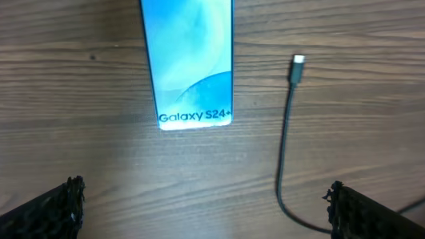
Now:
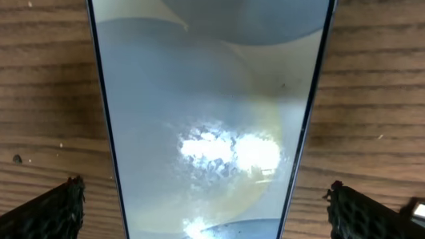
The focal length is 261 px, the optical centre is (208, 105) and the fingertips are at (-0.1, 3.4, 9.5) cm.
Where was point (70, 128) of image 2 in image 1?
[120, 34]
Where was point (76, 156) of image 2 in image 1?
[125, 51]
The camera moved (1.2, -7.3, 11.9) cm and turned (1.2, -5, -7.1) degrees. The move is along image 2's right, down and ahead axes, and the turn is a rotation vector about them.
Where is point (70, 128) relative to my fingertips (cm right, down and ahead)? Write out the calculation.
Same point in image 1: (120, 34)
Lens distortion: small
Without the rotation = (120, 34) rotated by (-1.2, 5, 7.1) degrees = (154, 33)
Shift in y = 33 − 128 = -95 px
Pixels from centre = 33 − 105 = -72 px
Depth = (focal length × move down − pixels from centre × move ahead) ÷ shift = (261 × (-7.3) − (-72) × 11.9) ÷ (-95) = (-1905.3 − (-856.8)) ÷ (-95) = -1048.5 ÷ (-95) = 11.0 cm
Right of the camera = (x − centre x) × depth ÷ focal length = (70 − 208) × 11.0 ÷ 261 = -5.8 cm
Down from the camera = (y − centre y) × depth ÷ focal length = (128 − 105) × 11.0 ÷ 261 = 1.0 cm
Offset = (right, down, depth) − fingertips = (-5.8, 1.0, 11.0) − (-0.1, 3.4, 9.5) = (-5.7, -2.4, 1.5) cm
Between the fingers? no
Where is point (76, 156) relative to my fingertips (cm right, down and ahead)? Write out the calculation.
Same point in image 1: (125, 51)
Lens distortion: small
Without the rotation = (125, 51) rotated by (-1.2, 5, 7.1) degrees = (156, 50)
Shift in y = 50 − 156 = -106 px
Pixels from centre = 50 − 105 = -55 px
Depth = (focal length × move down − pixels from centre × move ahead) ÷ shift = (261 × (-7.3) − (-55) × 11.9) ÷ (-106) = (-1905.3 − (-654.5)) ÷ (-106) = -1250.8 ÷ (-106) = 11.8 cm
Right of the camera = (x − centre x) × depth ÷ focal length = (76 − 208) × 11.8 ÷ 261 = -6.0 cm
Down from the camera = (y − centre y) × depth ÷ focal length = (156 − 105) × 11.8 ÷ 261 = 2.3 cm
Offset = (right, down, depth) − fingertips = (-6.0, 2.3, 11.8) − (-0.1, 3.4, 9.5) = (-5.9, -1.1, 2.3) cm
Between the fingers? no
